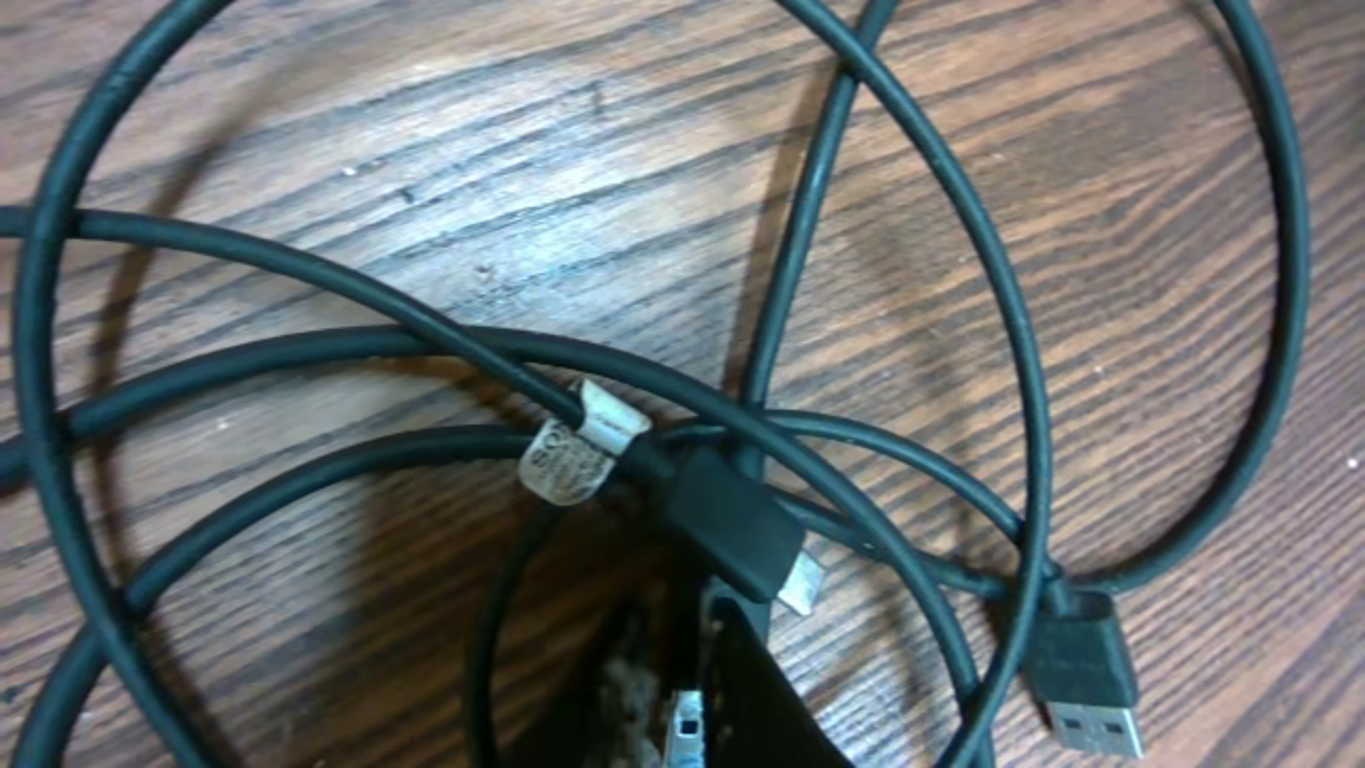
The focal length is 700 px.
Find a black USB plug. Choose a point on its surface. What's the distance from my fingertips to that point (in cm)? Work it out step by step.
Where the fingertips would meet: at (677, 631), depth ≈ 9.5 cm
Black USB plug: at (1078, 662), depth ≈ 11.3 cm
Ahead = object depth - fingertip depth = 11.3 - 9.5 = 1.8 cm
Right of the fingertips ≈ 6.6 cm
Down from the fingertips ≈ 1.2 cm
Total distance = √(ahead² + right² + down²) = √(1.8² + 6.6² + 1.2²) = 6.9 cm
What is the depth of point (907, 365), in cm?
11.5
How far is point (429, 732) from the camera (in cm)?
9.6
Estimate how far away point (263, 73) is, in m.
0.094
